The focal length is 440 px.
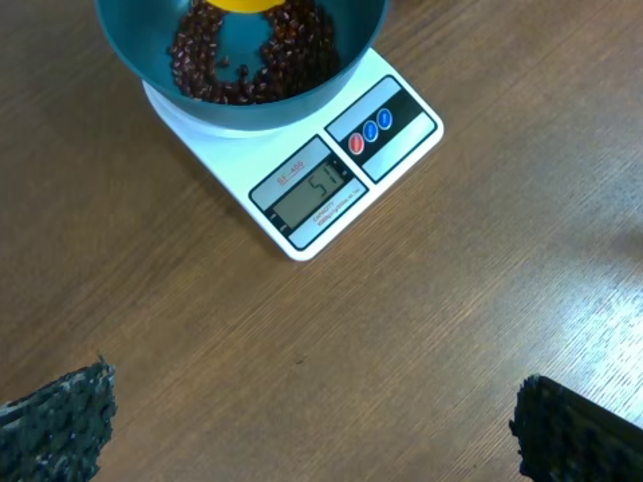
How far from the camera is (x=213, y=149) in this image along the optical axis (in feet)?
1.020

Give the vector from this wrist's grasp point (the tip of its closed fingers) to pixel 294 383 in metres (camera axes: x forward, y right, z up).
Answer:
(0.204, -0.018, -0.064)

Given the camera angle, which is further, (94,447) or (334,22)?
(334,22)

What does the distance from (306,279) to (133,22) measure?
0.666 ft

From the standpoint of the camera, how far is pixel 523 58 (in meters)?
0.358

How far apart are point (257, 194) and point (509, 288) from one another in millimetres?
194

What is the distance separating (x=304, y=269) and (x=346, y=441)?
12.0cm

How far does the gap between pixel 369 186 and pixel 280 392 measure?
0.516 feet

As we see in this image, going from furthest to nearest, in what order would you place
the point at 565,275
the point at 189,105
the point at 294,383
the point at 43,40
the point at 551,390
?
the point at 43,40
the point at 565,275
the point at 294,383
the point at 189,105
the point at 551,390

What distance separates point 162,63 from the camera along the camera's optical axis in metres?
0.300

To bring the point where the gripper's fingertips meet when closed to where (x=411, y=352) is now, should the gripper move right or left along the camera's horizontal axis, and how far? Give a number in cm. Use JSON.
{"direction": "right", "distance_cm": 6.4}

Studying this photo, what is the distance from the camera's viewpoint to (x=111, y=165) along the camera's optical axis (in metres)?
0.331

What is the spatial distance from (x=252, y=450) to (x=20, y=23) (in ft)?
1.265

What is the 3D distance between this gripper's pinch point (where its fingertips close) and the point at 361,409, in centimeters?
21.8

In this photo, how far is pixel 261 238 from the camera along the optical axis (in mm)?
321

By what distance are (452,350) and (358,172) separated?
0.143 m

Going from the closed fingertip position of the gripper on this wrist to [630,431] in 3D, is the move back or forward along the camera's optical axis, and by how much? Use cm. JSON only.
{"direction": "back", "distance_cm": 2.7}

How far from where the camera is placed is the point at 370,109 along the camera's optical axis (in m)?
0.322

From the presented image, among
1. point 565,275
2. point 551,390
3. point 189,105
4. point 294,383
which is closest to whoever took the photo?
point 551,390

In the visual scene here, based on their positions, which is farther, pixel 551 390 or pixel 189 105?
pixel 189 105

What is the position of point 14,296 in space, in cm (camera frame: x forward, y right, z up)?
(30.8, -22.0, -4.0)

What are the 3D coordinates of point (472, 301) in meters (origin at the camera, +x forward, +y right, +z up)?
(0.314, 0.109, -0.044)

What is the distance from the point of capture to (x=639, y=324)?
1.025ft

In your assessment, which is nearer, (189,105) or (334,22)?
(189,105)

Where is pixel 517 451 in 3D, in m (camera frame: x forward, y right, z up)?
(0.292, 0.133, -0.143)

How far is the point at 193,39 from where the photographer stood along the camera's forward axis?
309mm

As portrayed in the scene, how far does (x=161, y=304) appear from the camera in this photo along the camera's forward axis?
0.309 meters
